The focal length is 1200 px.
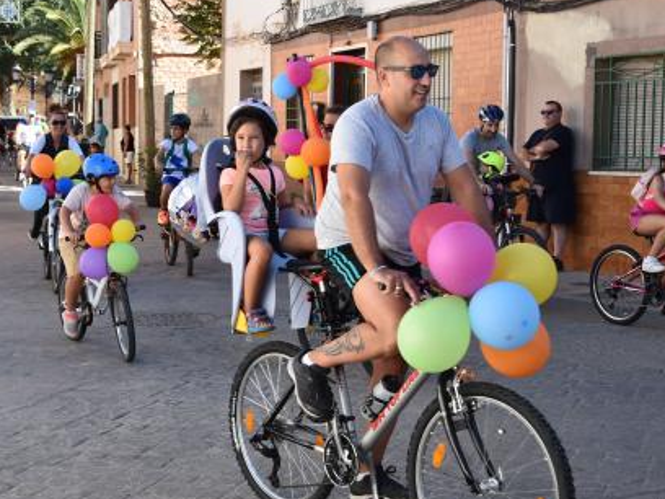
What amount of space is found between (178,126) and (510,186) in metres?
4.14

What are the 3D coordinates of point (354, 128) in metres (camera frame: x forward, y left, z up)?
(4.20, -0.08, 0.42)

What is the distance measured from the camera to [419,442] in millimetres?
3997

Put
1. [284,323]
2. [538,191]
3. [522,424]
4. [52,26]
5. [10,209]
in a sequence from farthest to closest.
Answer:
[52,26] > [10,209] > [538,191] > [284,323] > [522,424]

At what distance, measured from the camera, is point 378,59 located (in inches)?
171

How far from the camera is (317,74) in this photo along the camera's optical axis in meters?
9.56

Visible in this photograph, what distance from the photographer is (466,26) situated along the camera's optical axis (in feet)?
51.8

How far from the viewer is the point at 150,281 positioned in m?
12.5

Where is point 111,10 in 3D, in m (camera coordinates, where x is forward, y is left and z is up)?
(40.72, 7.51, 8.12)

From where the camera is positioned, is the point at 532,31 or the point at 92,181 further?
the point at 532,31

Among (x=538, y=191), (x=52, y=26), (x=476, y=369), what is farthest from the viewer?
(x=52, y=26)

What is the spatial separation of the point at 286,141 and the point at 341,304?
421 centimetres

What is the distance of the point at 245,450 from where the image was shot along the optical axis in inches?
196

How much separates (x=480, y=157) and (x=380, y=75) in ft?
24.5

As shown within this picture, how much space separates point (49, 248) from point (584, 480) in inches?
296

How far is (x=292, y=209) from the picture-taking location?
7.53 m

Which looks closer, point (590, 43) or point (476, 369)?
point (476, 369)

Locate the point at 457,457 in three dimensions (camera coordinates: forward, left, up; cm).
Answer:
(387, -40, -67)

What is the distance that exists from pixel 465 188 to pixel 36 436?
8.95 feet

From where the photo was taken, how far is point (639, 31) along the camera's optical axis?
1303 centimetres

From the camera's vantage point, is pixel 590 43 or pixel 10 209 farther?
pixel 10 209

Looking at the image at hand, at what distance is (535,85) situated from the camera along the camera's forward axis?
1459cm

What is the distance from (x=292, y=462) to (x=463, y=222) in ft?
4.79
